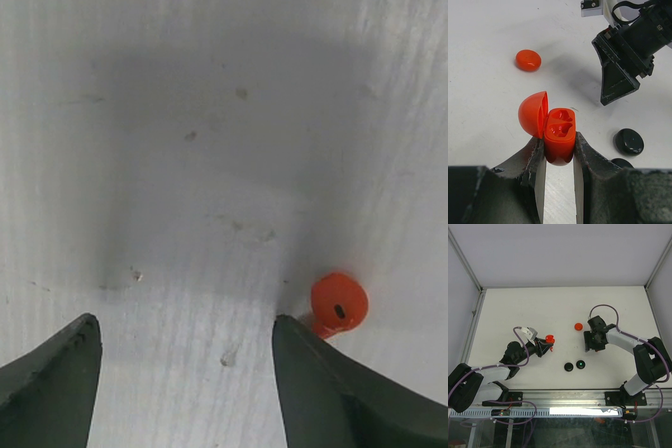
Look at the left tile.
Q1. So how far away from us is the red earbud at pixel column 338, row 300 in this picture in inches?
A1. Its depth is about 5.5 inches.

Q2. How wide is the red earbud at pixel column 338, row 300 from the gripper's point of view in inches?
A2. It's about 0.6 inches across.

